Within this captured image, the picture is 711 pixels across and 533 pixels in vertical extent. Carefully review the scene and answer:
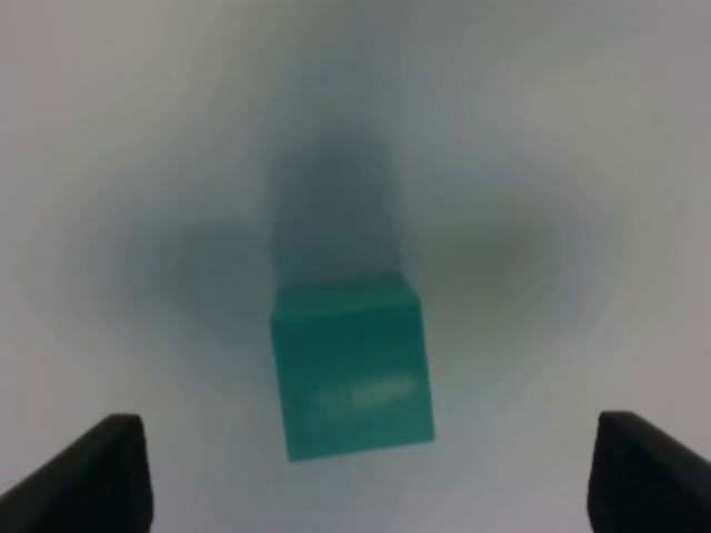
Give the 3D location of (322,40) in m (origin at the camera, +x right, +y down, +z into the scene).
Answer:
(-0.010, -0.071, 0.215)

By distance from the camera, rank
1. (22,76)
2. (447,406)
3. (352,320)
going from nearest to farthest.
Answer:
(352,320) → (22,76) → (447,406)

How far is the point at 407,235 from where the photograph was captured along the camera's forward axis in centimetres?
22.7

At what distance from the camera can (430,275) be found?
0.23 m

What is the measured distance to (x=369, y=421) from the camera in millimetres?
190

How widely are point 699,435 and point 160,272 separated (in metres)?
0.20

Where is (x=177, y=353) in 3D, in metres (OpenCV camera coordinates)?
(-0.060, 0.031, 0.230)

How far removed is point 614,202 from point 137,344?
6.58 inches

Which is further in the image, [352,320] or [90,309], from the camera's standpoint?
[90,309]

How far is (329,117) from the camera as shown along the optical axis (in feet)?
0.72

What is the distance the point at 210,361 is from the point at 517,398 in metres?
0.11

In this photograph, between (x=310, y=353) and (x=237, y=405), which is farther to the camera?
(x=237, y=405)

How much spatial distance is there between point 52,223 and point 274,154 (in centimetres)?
7.5

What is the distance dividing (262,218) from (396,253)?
4.6 centimetres

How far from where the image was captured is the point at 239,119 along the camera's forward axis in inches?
8.58

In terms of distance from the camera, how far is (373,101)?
0.719ft

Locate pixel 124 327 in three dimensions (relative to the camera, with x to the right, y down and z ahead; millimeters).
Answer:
(-77, 21, 227)

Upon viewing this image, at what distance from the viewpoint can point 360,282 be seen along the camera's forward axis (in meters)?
0.23

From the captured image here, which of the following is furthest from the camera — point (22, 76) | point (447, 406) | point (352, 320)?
point (447, 406)

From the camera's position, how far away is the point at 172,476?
0.776 ft

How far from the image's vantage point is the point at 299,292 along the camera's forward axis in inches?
8.92

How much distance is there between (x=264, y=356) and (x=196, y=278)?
1.40 inches

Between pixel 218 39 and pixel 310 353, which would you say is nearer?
pixel 310 353
